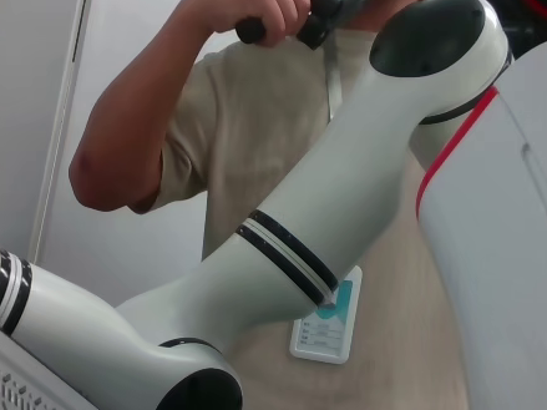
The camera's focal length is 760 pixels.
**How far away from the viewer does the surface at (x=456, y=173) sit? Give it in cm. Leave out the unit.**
37.7

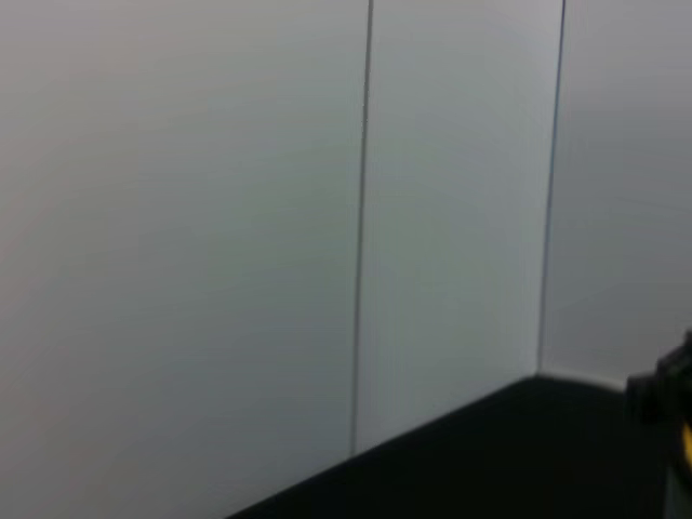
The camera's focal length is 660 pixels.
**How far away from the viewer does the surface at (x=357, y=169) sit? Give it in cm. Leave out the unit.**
52.4

